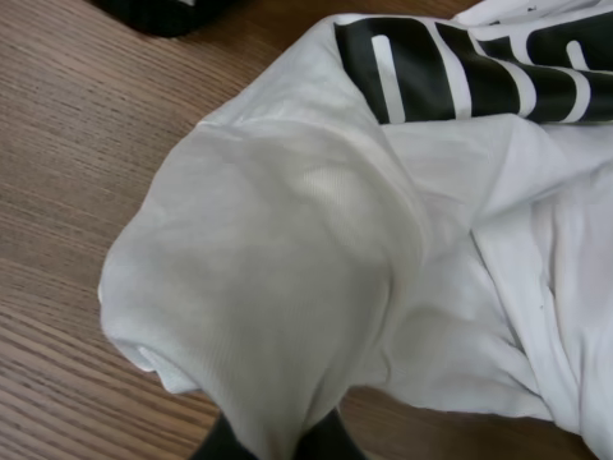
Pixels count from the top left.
1. Please estimate how far point column 264, row 364 lies from point column 55, row 30. Give it in centimeters.
20.9
2. Please estimate how far point column 153, row 173 lies from point column 113, row 156. Give it in centimeters.
2.2
3. Please estimate how far point column 236, row 436 lies from point column 81, row 308. Give it in centimeters.
18.4
